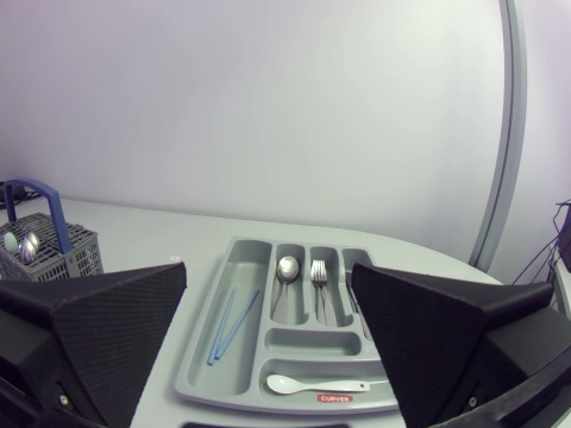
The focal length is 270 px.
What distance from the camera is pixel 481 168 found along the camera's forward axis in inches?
29.42

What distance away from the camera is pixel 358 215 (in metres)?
0.811

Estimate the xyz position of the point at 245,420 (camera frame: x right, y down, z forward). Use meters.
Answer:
(-0.041, 0.232, 0.235)

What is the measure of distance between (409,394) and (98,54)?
1.042m

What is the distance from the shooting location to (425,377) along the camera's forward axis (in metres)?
0.056

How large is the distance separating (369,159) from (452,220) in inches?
15.39

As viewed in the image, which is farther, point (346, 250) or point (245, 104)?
point (245, 104)

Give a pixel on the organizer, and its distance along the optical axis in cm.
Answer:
(307,340), 33.8 cm

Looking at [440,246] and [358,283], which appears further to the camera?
[440,246]

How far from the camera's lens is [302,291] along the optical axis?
454mm

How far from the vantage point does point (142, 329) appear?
6.1 centimetres

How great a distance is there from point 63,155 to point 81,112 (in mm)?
190

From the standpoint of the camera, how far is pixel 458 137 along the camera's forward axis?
0.715m

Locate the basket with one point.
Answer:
(33, 243)

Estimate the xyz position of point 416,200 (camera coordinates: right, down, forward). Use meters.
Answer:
(0.420, -0.039, 0.792)

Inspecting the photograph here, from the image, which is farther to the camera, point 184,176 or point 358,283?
point 184,176

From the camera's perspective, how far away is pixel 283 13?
600 millimetres

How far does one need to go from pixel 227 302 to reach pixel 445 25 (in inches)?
38.02

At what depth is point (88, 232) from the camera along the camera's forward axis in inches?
13.84
